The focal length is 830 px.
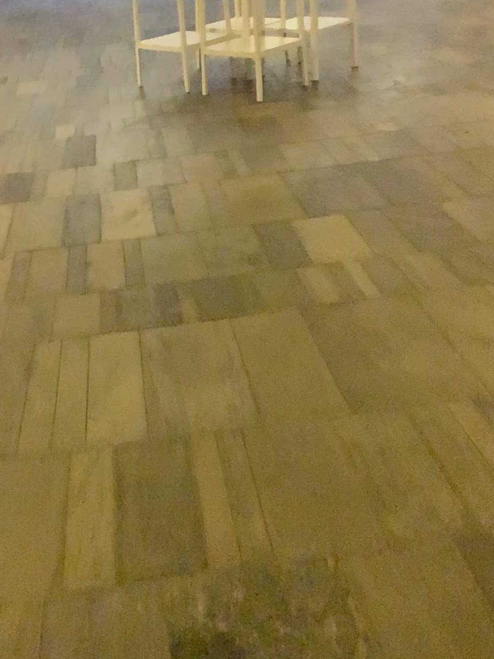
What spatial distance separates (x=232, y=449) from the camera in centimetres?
197

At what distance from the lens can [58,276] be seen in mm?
2923

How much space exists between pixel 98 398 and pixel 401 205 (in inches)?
65.3

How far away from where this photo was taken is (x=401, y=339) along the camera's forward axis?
7.80 ft

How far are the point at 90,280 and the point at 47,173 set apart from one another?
135 centimetres

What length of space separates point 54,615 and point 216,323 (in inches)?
45.9

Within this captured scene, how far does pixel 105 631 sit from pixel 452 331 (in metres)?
1.34

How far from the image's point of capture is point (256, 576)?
1.61 metres

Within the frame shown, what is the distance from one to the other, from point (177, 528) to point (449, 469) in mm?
609

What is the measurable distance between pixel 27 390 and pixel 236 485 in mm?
730

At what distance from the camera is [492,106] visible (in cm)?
454

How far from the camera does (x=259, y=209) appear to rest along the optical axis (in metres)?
3.40

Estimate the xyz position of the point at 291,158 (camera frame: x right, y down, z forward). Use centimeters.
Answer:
(21, -82, 400)

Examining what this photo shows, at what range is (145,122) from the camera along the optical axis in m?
4.75

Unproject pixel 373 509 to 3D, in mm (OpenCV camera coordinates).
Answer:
(263, 372, 1758)

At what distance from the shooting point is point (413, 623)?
1488 mm

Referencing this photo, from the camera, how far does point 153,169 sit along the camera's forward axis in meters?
3.95

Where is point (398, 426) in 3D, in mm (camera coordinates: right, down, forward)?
(358, 229, 2016)
